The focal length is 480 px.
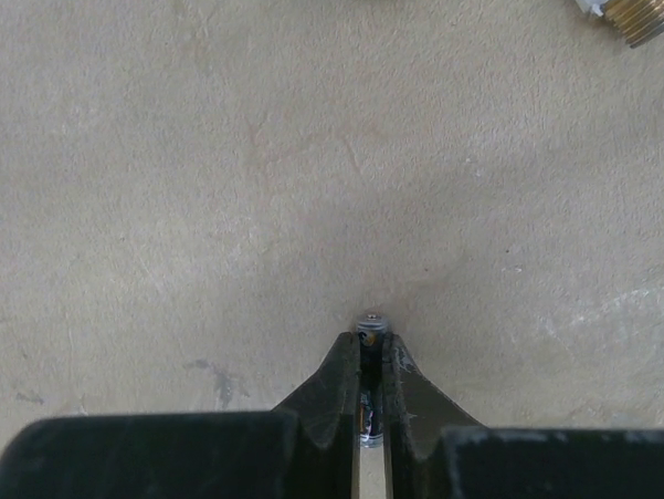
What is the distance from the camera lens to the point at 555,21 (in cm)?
12.5

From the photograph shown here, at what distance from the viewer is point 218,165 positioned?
0.489 feet

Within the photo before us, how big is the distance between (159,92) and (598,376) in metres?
0.159

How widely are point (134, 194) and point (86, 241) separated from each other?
0.023m

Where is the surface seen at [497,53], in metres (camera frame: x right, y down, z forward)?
(0.046, -0.054, 0.129)

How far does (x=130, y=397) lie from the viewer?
17.0 cm

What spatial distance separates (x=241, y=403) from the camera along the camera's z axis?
16.3cm

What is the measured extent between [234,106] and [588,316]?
12.3cm

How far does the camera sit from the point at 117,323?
16.5 cm

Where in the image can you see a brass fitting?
(654, 10)

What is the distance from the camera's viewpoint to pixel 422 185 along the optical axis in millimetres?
139

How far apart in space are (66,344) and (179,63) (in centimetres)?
10.1

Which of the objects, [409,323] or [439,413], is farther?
[409,323]

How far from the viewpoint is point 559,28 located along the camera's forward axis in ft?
0.410

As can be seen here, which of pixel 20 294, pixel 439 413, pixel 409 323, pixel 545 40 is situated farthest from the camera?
pixel 20 294

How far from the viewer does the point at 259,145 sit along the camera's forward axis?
14.6 cm

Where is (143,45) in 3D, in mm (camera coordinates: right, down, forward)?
(-54, -59, 146)

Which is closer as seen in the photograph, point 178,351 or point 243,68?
point 243,68
